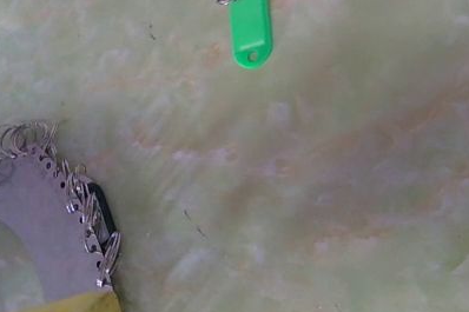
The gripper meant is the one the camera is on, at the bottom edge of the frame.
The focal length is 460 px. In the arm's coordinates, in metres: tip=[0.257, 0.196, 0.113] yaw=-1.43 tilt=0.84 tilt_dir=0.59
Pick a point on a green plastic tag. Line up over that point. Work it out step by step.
Green plastic tag: at (248, 24)
Going straight down, the gripper lands at: (418, 289)
Error right in the image ≈ -0.074 m
Error up in the image ≈ 0.133 m
Image right, in the arm's axes = (cos(yaw), sin(yaw)) = (cos(-1.43), sin(-1.43)) = (0.140, -0.990)
Image up, in the arm's axes = (-sin(yaw), cos(yaw)) = (0.990, 0.140)
Move = error right * image right + error up * image up = -0.074 * (0.140, -0.990) + 0.133 * (0.990, 0.140) = (0.121, 0.092) m
New position = tip + move = (0.257, 0.196) + (0.121, 0.092) = (0.378, 0.288) m
Length of the move = sqrt(0.121^2 + 0.092^2) = 0.152 m
Already lined up (within 0.02 m)? 0.152 >= 0.02, so no
